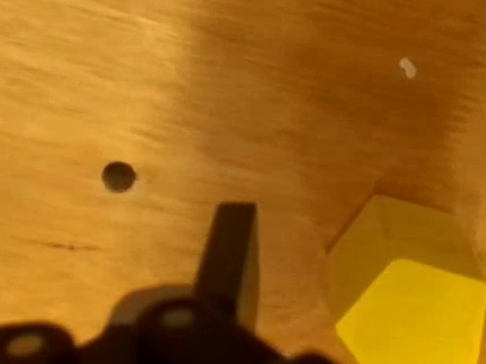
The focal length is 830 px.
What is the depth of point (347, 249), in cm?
22.9
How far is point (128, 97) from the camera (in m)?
0.225
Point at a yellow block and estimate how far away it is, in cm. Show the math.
Position in the image: (414, 325)
Edges: (328, 308), (481, 268)
Span in the image = sqrt((481 - 328)^2 + (308 - 268)^2) = 158 px
Physical span: about 4.0 cm
Distance from the camera = focal length * physical span / span in the image = 830 * 4.0 / 158 = 21.0 cm
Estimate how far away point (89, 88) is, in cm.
22.3
